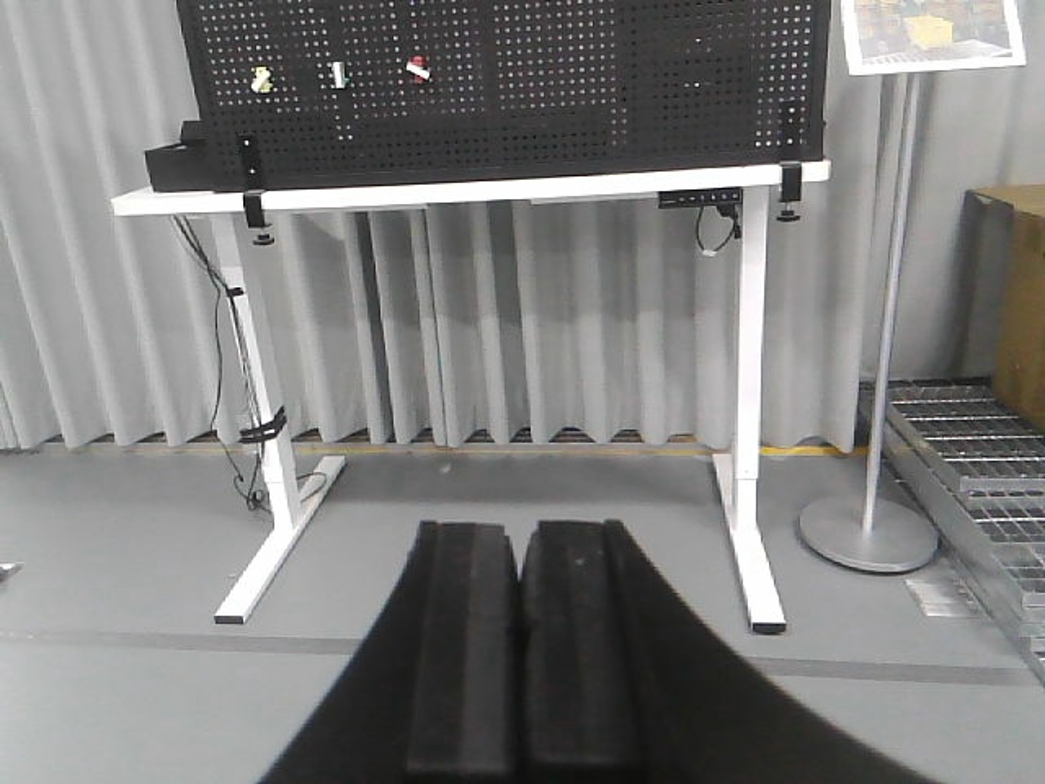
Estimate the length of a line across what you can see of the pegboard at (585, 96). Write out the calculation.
Physical span ≈ 98.3 cm
Edge pixels: (195, 96), (823, 96)
Apparent span = 823 - 195 = 628 px
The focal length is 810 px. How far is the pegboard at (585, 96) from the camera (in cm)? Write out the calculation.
Distance = focal length × physical span / apparent span = 810 × 98.3 / 628 = 126.8 cm
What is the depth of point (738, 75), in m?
1.230
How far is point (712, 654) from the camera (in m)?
0.085
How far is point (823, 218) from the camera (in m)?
1.920
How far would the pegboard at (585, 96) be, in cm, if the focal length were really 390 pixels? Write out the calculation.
Distance = focal length × physical span / apparent span = 390 × 98.3 / 628 = 61.0 cm
